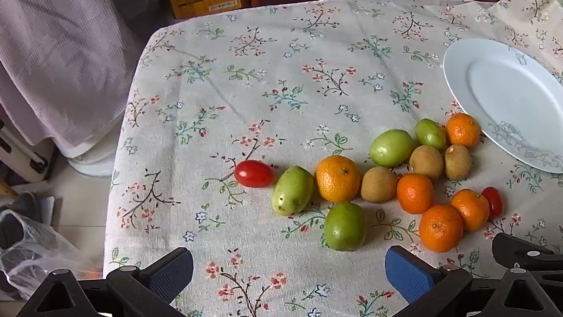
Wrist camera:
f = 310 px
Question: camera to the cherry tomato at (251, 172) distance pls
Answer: 22.5 cm.

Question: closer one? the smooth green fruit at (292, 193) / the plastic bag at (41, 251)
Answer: The smooth green fruit.

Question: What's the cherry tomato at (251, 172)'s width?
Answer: 2.0 cm.

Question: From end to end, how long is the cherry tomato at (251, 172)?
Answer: 3.0 cm.

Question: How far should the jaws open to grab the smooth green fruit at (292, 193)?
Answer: 2.5 cm.

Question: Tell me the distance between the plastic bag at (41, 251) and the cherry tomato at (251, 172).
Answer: 44.3 cm.

